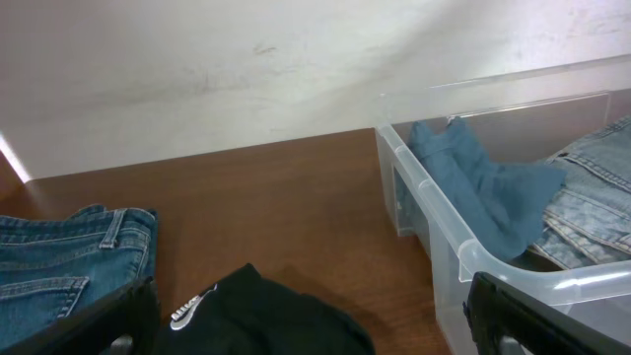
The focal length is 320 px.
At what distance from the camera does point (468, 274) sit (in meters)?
0.142

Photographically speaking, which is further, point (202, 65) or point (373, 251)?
point (202, 65)

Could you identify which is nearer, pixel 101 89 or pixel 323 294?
pixel 323 294

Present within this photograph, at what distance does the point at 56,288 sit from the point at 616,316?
1.318 feet

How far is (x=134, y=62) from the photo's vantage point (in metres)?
0.554

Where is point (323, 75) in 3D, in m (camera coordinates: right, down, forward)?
(0.013, -0.187, 0.581)

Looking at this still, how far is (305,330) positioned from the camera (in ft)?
0.751

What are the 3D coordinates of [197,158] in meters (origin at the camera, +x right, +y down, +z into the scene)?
(-0.230, -0.039, 0.619)

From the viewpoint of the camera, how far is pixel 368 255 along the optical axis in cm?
33.7

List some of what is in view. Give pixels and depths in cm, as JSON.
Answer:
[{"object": "white logo", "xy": [183, 314], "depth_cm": 23.5}]

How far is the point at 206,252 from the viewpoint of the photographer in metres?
0.376

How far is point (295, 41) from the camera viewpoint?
0.552 meters

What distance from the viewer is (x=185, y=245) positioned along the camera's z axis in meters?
0.394

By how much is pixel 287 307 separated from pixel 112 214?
0.872 ft

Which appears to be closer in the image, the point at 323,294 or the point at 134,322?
the point at 134,322

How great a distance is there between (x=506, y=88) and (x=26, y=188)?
32.15 inches

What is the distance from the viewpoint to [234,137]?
24.76 inches

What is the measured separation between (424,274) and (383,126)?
0.146 metres
